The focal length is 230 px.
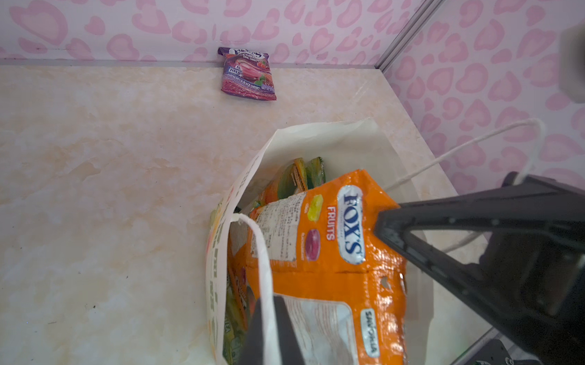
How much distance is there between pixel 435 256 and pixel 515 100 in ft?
2.299

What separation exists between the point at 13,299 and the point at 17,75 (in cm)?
35.6

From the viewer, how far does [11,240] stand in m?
0.280

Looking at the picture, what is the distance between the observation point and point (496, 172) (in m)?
0.677

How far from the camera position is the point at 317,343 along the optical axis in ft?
0.507

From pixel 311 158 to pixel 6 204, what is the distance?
16.87 inches

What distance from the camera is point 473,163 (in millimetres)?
714

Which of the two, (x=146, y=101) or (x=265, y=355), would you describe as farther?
(x=146, y=101)

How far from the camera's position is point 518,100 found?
61.2 centimetres

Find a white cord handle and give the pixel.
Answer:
(260, 257)

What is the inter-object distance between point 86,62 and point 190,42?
212 mm

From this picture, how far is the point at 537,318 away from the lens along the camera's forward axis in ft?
0.369

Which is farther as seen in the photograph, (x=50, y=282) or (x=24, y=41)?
(x=24, y=41)

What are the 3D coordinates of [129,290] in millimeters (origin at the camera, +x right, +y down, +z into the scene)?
(-231, 143, 313)

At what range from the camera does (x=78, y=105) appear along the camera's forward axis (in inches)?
15.03

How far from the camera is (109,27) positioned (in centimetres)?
41.2

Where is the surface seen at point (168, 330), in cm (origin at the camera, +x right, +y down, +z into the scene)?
(-17.3, 19.2, 31.4)

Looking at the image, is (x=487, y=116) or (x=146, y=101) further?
(x=487, y=116)

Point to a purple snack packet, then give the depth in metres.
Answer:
(249, 73), 0.522 metres
